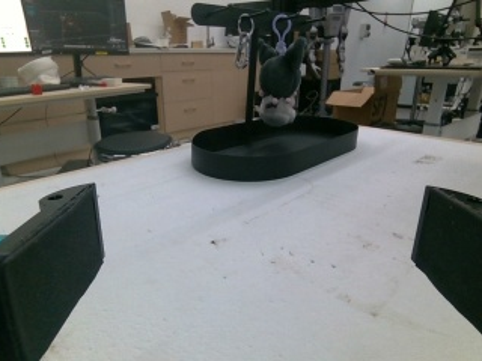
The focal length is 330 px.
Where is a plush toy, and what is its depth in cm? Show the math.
Position in the image: (280, 77)
Endpoints: (281, 125), (282, 55)
Size in pixels = sqrt((282 - 281)**2 + (125 - 55)**2) = 70 px
Actual size ~ 10.3 cm
Depth = focal length * actual size / size in pixels = 330 * 10.3 / 70 = 48.6 cm
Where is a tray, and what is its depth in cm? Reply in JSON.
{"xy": [253, 158], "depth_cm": 36.4}
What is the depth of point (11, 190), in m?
0.360
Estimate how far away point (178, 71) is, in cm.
291.2
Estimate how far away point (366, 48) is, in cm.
368.7
